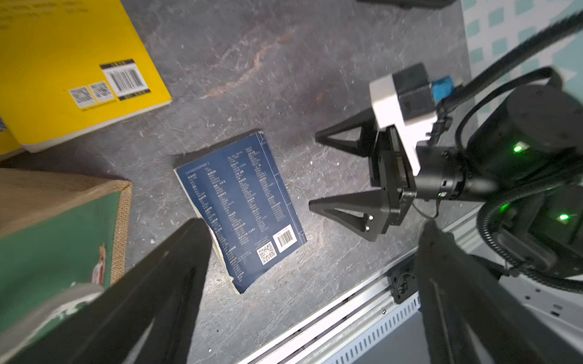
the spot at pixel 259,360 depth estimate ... 365 mm
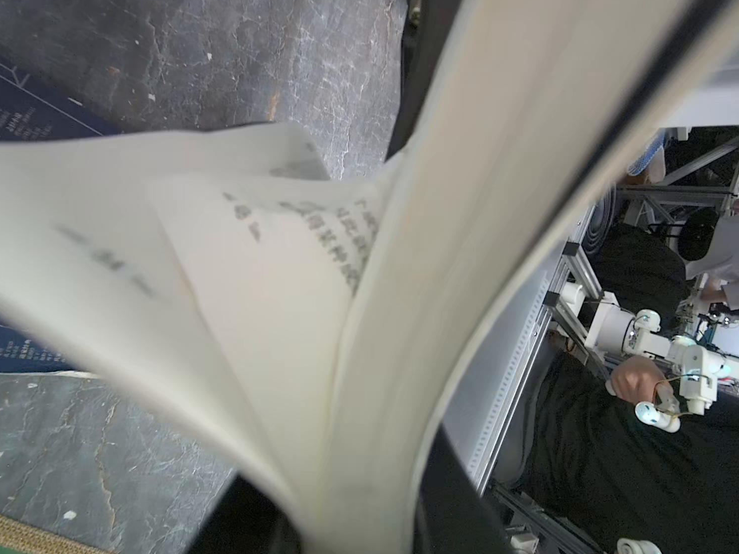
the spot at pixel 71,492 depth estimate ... 218 mm
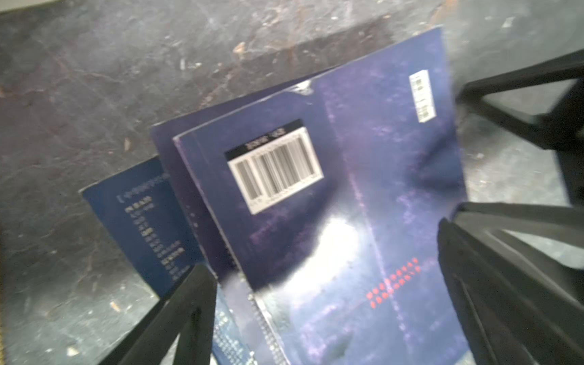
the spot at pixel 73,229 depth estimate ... 112 mm
